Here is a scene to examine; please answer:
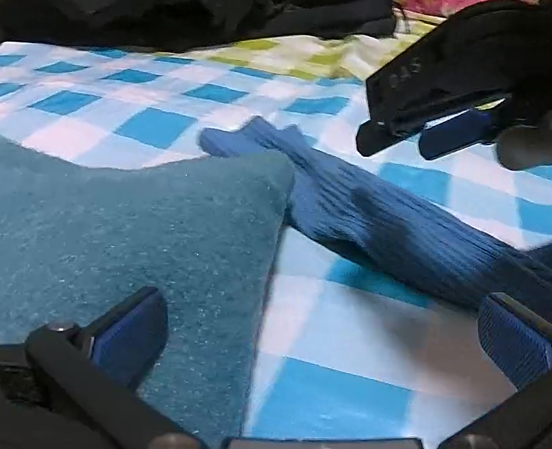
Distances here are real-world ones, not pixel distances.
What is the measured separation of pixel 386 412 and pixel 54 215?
0.146 m

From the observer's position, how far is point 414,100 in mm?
201

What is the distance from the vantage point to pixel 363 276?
0.264 meters

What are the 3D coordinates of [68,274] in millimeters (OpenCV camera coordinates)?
(-67, 17, 154)

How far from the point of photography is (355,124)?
17.86 inches

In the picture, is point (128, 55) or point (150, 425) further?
point (128, 55)

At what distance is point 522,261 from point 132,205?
19.7cm

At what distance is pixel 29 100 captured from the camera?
0.457 meters

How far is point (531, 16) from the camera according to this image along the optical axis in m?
0.152

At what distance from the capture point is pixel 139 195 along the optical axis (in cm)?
19.4

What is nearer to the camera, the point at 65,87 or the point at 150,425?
the point at 150,425

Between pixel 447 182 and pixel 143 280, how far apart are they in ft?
0.904

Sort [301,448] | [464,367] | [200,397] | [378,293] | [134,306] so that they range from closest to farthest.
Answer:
[301,448], [134,306], [200,397], [464,367], [378,293]

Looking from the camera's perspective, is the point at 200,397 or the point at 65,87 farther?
the point at 65,87

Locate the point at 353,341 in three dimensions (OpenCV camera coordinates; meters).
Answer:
(0.034, 0.053, 0.224)

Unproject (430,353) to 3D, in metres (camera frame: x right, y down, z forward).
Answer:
(0.068, 0.059, 0.218)

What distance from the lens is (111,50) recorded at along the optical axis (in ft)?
2.119

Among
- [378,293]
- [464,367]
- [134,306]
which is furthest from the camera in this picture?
[378,293]

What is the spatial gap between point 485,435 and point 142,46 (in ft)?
2.288

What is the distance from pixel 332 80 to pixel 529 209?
301 millimetres

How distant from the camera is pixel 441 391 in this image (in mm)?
199

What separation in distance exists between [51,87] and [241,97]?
205mm

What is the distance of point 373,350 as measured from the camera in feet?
0.721
